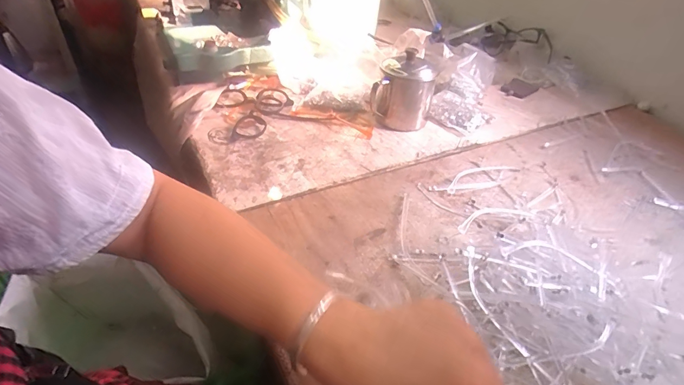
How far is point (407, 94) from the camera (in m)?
0.640
